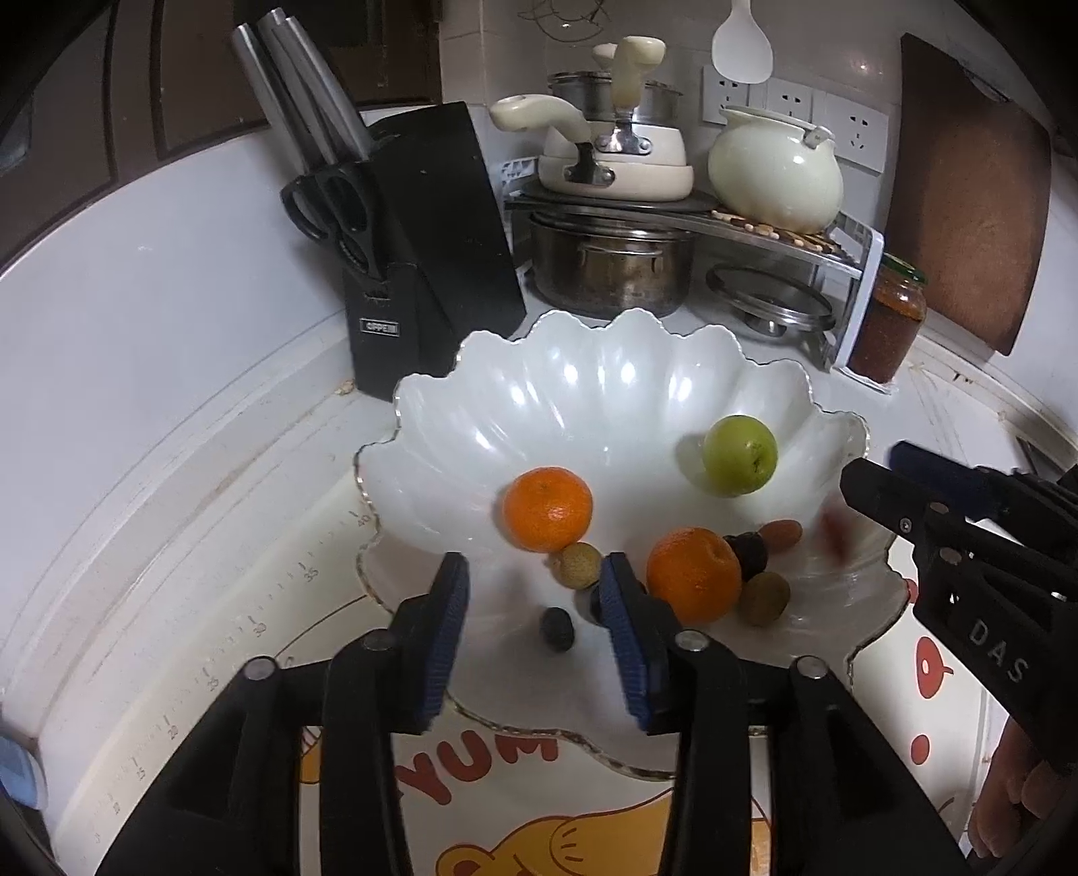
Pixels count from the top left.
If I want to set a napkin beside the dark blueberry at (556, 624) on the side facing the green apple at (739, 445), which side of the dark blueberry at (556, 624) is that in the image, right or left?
Right.
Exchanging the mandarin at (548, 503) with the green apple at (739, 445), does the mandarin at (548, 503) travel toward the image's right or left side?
Right.
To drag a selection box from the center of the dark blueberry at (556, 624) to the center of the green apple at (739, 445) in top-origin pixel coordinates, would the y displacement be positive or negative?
Negative.
